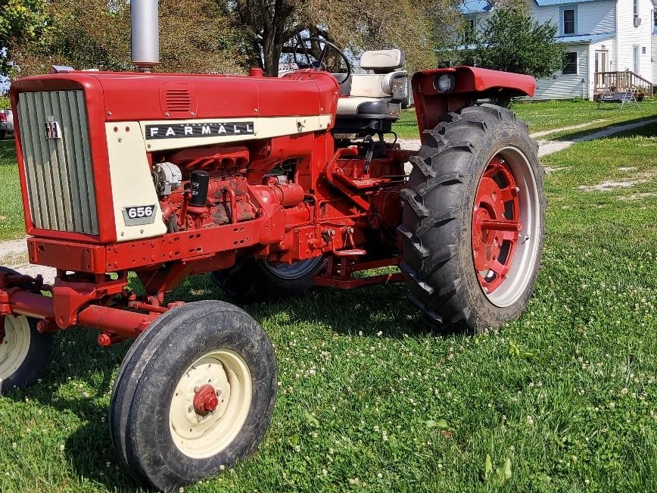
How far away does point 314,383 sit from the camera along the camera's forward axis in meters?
4.44

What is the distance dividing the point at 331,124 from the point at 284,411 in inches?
77.2

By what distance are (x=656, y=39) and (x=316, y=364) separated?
4561cm

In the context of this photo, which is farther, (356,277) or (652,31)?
(652,31)

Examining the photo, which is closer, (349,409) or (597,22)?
(349,409)

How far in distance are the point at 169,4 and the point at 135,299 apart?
1641cm

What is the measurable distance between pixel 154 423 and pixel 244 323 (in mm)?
628

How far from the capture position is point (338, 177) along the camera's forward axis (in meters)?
5.32

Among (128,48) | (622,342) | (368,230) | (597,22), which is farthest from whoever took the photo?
(597,22)

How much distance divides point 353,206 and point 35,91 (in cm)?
234

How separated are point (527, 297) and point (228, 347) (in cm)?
275

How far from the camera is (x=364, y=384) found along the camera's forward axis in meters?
4.41

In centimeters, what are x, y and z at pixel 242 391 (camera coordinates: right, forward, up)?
(-39, 375, -66)

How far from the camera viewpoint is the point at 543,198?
19.8ft

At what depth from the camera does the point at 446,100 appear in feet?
19.1

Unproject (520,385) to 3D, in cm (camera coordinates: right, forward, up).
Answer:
(99, 431, -72)

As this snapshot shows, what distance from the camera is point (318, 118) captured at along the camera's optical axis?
505 cm

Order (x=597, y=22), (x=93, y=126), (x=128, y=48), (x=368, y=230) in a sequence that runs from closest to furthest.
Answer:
(x=93, y=126), (x=368, y=230), (x=128, y=48), (x=597, y=22)

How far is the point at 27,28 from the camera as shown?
1861 cm

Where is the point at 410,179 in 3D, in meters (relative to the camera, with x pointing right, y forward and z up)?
(0.51, 5.10, 0.42)

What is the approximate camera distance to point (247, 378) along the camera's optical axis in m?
3.74

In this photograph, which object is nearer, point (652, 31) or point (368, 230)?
point (368, 230)

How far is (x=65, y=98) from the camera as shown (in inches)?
148
